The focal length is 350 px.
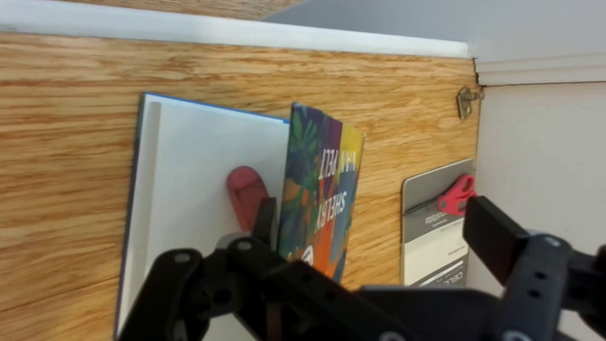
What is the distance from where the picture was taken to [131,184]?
204 millimetres

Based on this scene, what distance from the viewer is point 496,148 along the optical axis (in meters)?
0.425

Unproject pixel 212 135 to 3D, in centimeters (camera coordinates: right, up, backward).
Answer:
(-6.0, 2.4, -22.4)

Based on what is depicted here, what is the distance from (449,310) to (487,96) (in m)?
0.403

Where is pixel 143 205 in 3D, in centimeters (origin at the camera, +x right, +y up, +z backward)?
(-9.7, -1.9, -20.7)

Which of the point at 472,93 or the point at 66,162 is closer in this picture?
the point at 66,162

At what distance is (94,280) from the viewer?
202 millimetres

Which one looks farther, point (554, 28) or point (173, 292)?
point (554, 28)

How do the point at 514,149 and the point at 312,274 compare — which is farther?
the point at 514,149

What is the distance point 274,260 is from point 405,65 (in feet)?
0.925

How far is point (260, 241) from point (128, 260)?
125 millimetres

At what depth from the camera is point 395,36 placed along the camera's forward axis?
1.067 ft

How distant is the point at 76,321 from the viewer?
20.0 cm

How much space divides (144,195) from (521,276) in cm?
19.2

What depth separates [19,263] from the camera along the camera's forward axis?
0.588 feet

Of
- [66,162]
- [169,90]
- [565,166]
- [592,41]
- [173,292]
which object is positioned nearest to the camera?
[173,292]

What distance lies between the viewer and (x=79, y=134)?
18.6 centimetres

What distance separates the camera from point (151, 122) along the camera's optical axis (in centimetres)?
20.2

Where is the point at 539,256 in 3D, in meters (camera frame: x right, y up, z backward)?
(0.071, -0.025, -0.106)

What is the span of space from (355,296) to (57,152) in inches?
6.94

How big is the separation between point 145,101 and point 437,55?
11.85 inches

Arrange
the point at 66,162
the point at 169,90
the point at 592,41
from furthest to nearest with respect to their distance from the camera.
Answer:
the point at 592,41 > the point at 169,90 > the point at 66,162

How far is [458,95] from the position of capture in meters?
0.394
